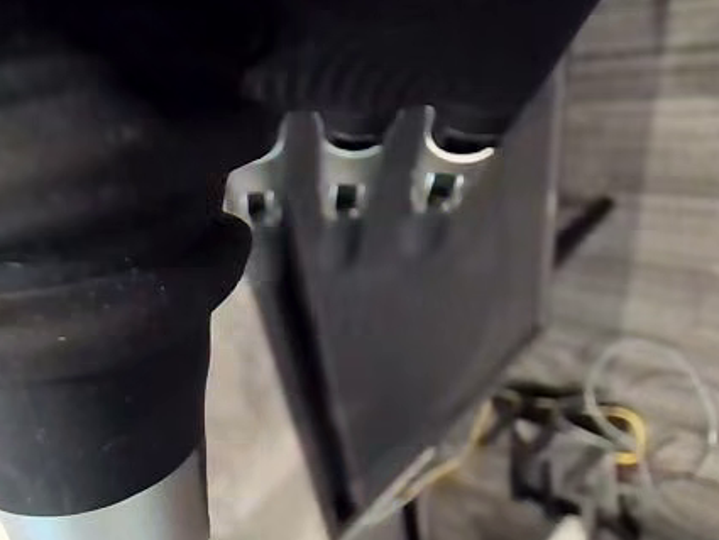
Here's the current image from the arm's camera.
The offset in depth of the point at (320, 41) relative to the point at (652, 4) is -565mm.
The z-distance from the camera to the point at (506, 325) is 564mm.
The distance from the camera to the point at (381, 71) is 71mm.
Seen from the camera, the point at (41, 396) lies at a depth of 59mm.
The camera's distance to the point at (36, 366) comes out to 56mm.
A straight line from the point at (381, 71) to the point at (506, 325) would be 523mm long.
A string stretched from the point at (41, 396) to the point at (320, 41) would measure 54mm.
